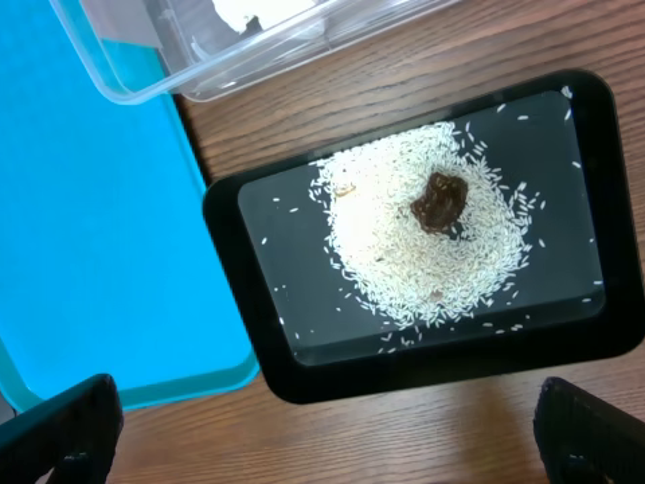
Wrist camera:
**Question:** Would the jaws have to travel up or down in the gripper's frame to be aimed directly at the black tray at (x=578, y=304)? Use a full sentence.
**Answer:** In the tool frame, pointing straight at the black tray at (x=578, y=304) requires the gripper to move down.

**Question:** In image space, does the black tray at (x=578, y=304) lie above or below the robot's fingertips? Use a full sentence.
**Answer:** The black tray at (x=578, y=304) appears above the robot's fingertips in the camera image.

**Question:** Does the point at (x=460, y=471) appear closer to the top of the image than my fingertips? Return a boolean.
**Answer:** False.

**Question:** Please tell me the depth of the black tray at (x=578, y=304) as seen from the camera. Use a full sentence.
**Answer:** From where the picture was taken, the black tray at (x=578, y=304) is about 31.7 centimetres away.

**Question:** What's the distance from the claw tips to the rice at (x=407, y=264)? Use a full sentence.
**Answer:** From the end effector fingertips to the rice at (x=407, y=264) it is 24.4 centimetres.

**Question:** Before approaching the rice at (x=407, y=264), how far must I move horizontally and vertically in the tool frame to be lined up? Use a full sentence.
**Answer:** In the tool frame, pointing the fingers straight at the rice at (x=407, y=264) calls for a shift of 6.0 centimetres right and 8.2 centimetres down.

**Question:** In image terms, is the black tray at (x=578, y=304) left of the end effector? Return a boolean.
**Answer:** False

